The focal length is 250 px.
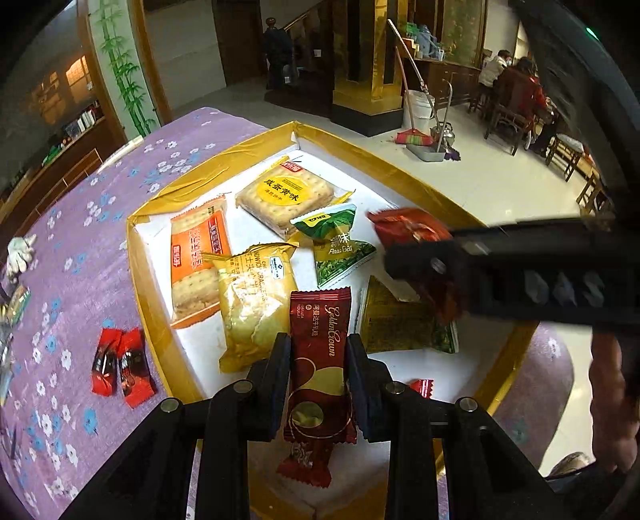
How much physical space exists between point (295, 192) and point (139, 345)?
0.20 metres

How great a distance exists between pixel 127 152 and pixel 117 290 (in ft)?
1.38

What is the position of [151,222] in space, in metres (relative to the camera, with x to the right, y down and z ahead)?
(-0.181, -0.059, 0.221)

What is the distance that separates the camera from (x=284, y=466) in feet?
0.36

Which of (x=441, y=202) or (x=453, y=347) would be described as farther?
(x=441, y=202)

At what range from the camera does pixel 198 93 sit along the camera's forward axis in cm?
303.8

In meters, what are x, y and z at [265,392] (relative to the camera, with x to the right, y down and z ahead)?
(-0.018, 0.040, 0.077)

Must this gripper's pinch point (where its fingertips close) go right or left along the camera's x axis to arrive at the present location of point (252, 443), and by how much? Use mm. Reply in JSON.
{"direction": "left", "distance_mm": 41}

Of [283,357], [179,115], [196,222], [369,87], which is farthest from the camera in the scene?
[179,115]

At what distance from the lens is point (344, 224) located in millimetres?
171

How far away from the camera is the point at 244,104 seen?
253.1cm

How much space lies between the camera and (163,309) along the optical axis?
0.18 m

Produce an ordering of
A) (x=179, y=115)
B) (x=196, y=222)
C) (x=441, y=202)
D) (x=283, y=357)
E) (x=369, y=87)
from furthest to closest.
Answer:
(x=179, y=115)
(x=369, y=87)
(x=196, y=222)
(x=441, y=202)
(x=283, y=357)

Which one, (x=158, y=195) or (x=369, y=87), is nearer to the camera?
(x=158, y=195)

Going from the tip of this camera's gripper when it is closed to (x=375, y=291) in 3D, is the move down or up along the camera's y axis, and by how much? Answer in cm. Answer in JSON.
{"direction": "up", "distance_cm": 2.5}

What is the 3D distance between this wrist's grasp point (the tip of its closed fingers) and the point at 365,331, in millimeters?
39

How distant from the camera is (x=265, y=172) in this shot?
240 mm

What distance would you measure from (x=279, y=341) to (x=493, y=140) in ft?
10.44

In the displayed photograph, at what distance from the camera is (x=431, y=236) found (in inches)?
4.54

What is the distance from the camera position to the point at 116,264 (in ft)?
0.72

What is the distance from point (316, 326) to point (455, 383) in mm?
103

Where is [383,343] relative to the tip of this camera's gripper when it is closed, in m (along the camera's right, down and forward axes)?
(0.042, 0.008, 0.017)

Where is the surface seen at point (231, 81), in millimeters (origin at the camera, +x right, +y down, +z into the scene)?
(-1558, -3573, 3254)

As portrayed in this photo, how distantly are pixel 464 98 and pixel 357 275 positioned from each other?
4082mm

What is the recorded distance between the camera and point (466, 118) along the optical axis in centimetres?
226.0

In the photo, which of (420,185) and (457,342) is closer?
(457,342)

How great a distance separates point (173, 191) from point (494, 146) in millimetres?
2970
